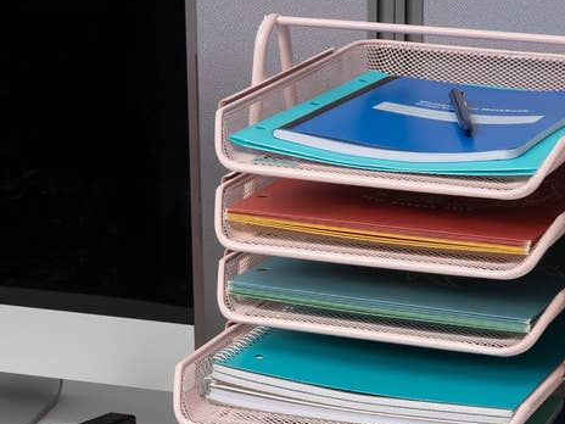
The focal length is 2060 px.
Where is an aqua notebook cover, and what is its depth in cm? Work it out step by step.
Pixel: (407, 366)
Opposite edges: (213, 362), (557, 366)
Size in the image = sqrt((557 - 213)**2 + (366 - 362)**2) = 344 px
Real size ~ 26.0 cm
Depth = focal length * real size / size in the image = 2060 * 26.0 / 344 = 155.7 cm
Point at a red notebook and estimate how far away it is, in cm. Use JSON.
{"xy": [420, 210], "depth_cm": 153.2}
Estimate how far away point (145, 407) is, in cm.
190.4
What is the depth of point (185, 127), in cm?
168.1
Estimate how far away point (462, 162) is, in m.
1.47
